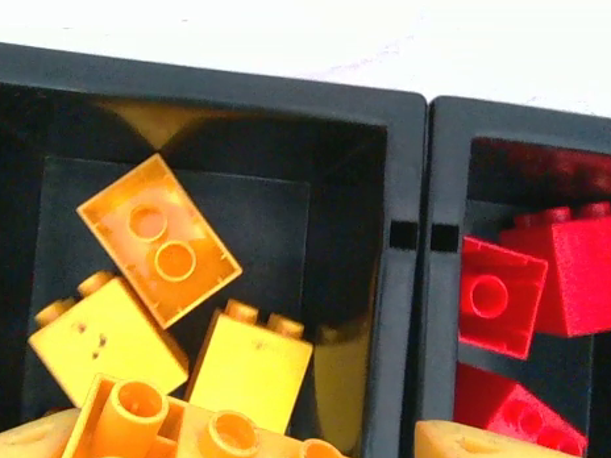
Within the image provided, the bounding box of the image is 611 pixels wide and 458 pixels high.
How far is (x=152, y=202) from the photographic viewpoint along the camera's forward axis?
0.549 ft

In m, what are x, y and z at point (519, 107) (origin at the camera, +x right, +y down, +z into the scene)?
(0.052, -0.030, 0.133)

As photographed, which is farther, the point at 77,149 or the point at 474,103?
the point at 77,149

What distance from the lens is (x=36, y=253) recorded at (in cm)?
17.5

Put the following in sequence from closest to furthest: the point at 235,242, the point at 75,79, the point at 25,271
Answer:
the point at 75,79, the point at 25,271, the point at 235,242

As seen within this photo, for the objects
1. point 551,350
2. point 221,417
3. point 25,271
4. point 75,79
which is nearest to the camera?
point 221,417

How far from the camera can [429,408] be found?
0.12 meters

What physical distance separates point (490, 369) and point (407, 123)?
0.12 meters

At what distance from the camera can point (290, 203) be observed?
0.644 ft

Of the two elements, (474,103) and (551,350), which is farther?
(551,350)

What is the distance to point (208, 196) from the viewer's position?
19.0 centimetres

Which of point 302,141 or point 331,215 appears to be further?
point 331,215

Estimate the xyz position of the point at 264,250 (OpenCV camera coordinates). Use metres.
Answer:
(-0.016, 0.008, 0.192)

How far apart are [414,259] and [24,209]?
12.3 centimetres

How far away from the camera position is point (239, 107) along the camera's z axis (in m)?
0.12

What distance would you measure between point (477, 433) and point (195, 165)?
0.13 metres

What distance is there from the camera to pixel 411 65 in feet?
0.70

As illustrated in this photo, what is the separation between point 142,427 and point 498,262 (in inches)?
5.04

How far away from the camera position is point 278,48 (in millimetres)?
202

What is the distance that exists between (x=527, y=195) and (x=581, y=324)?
47mm

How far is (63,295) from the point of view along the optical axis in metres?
0.18

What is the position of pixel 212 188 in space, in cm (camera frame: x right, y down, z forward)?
(-3.5, -1.5, 19.0)

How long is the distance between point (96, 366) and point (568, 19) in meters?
0.23
